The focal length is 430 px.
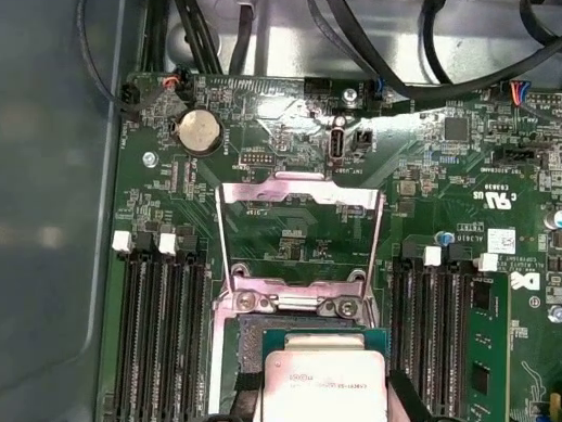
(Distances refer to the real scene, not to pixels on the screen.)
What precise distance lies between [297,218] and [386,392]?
0.285ft

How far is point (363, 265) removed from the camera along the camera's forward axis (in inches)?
7.85

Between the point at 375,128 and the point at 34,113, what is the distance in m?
0.14

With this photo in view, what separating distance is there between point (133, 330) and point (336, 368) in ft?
0.33

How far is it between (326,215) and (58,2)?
0.14 meters

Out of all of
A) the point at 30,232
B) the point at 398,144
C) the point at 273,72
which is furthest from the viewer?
the point at 273,72

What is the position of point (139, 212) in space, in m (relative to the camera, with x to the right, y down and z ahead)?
(-0.068, 0.001, 0.209)

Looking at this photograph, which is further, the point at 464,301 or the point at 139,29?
the point at 139,29

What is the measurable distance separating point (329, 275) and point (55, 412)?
127 mm

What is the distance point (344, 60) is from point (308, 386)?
0.529 feet

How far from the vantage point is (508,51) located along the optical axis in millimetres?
219

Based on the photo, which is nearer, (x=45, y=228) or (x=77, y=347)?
(x=45, y=228)

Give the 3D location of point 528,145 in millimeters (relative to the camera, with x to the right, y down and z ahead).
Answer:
(118, -31, 199)

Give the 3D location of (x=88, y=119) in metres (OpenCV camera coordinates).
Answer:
(-0.083, -0.039, 0.189)

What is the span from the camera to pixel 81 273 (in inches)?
7.45

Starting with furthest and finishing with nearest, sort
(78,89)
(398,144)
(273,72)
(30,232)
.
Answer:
1. (273,72)
2. (398,144)
3. (78,89)
4. (30,232)

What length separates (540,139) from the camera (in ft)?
0.66

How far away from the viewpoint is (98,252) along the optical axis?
0.20 meters

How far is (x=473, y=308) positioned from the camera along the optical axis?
18.4 cm

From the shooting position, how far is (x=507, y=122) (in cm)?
20.2

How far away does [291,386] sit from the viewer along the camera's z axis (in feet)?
0.49

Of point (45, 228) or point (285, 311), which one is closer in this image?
point (45, 228)

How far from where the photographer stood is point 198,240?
0.19 metres
